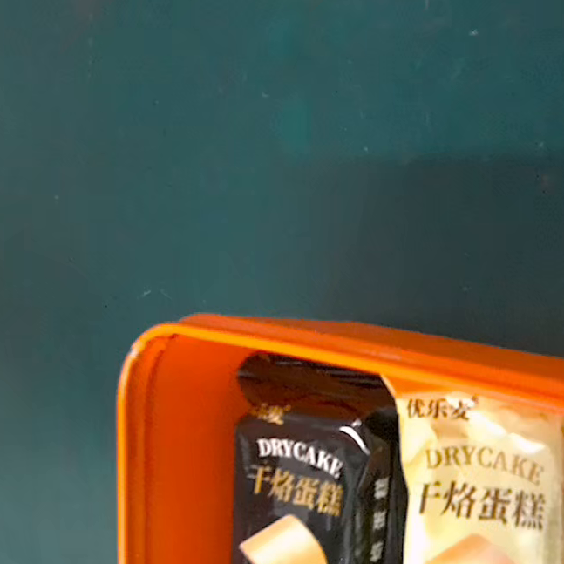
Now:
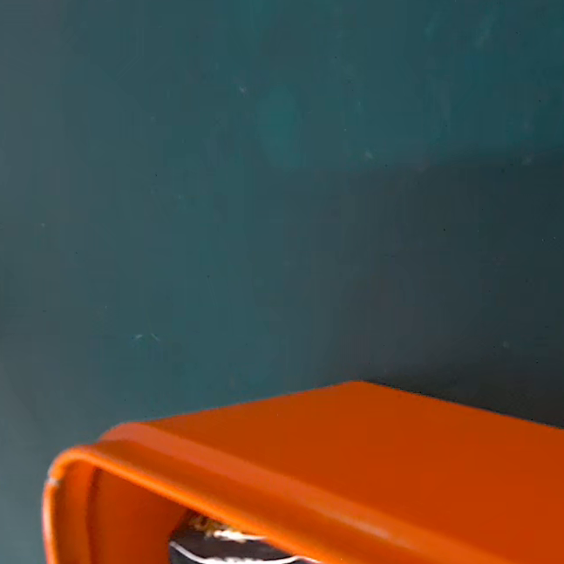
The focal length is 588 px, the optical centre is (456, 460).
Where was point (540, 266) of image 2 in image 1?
[489, 233]
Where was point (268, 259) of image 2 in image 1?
[272, 229]
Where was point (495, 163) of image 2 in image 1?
[459, 160]
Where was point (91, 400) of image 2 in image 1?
[87, 354]
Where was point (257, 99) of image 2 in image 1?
[272, 104]
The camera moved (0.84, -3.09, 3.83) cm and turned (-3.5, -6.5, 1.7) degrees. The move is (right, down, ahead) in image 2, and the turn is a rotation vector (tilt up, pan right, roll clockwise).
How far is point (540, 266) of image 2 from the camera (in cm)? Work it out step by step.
In image 1: (489, 233)
Lens distortion: small, but non-square pixels can throw off triangulation
Depth ≈ 10.8 cm
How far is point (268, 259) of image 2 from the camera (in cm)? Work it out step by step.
In image 1: (272, 229)
Lens distortion: small, but non-square pixels can throw off triangulation
Depth ≈ 14.8 cm
